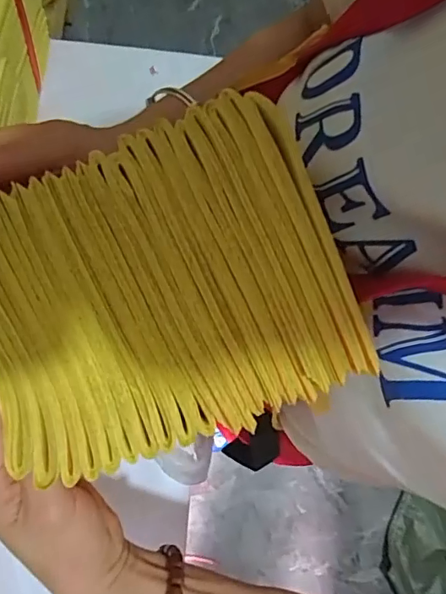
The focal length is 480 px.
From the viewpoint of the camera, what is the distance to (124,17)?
1.56 metres

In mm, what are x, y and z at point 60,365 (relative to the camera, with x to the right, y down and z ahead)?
(-62, 26, 173)

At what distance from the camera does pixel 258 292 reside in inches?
7.25

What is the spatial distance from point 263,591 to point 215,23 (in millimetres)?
1665

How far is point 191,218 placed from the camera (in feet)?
0.59

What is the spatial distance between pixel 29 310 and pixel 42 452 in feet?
0.18

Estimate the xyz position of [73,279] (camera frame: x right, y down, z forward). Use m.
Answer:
(-0.057, -0.007, 0.174)

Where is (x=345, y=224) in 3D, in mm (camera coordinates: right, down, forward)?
(49, -31, 212)

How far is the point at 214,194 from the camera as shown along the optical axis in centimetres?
18.1

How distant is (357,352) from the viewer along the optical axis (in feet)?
0.64

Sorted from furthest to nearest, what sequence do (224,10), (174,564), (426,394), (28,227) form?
(224,10) → (174,564) → (426,394) → (28,227)

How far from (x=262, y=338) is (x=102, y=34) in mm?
1669

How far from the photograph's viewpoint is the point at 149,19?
1590mm

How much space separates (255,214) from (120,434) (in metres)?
0.10

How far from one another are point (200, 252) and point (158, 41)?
1652 mm

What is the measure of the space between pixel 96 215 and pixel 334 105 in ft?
0.36

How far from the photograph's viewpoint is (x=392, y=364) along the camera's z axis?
0.20m

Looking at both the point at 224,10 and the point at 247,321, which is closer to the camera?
the point at 247,321

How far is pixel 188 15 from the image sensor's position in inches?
62.72

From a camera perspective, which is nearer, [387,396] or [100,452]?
[100,452]

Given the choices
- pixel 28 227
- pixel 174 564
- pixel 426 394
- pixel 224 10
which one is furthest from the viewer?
pixel 224 10

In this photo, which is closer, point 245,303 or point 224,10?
point 245,303

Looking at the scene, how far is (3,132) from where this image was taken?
23.8 cm
